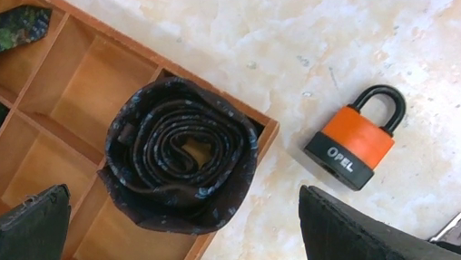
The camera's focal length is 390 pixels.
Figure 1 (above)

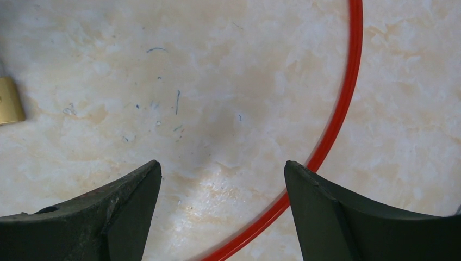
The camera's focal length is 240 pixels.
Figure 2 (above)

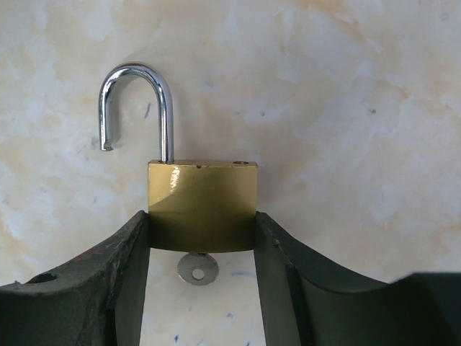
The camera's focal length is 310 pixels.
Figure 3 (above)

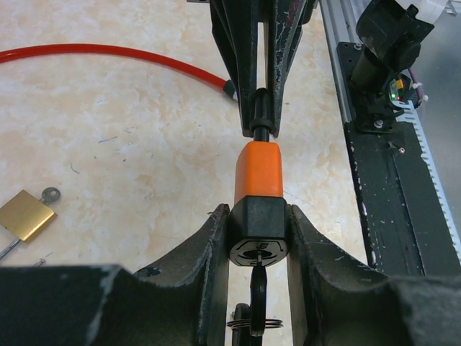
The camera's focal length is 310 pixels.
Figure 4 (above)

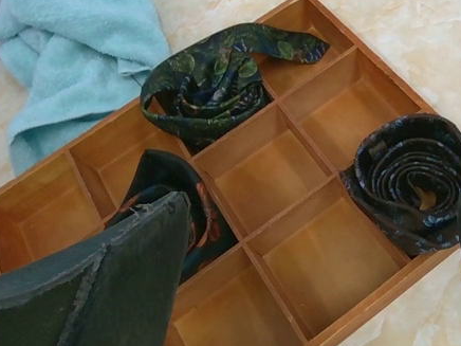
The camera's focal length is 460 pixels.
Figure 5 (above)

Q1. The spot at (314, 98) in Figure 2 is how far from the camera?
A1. 26.2cm

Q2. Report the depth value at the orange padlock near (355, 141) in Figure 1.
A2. 27.1cm

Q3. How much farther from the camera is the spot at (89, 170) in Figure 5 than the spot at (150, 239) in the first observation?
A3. 13.9cm

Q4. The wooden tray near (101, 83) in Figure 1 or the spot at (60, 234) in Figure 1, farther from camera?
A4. the wooden tray near (101, 83) in Figure 1

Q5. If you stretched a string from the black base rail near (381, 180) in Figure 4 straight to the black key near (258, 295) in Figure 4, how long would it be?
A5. 37.0cm

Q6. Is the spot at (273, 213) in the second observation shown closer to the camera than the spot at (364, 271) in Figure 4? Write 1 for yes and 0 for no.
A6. 0

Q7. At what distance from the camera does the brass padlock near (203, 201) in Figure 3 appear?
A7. 13.0cm

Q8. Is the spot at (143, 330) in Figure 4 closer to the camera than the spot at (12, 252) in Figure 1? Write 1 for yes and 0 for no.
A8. 1

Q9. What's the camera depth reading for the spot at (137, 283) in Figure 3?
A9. 10.3cm

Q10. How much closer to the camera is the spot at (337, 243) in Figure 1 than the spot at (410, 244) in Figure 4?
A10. 26.3cm

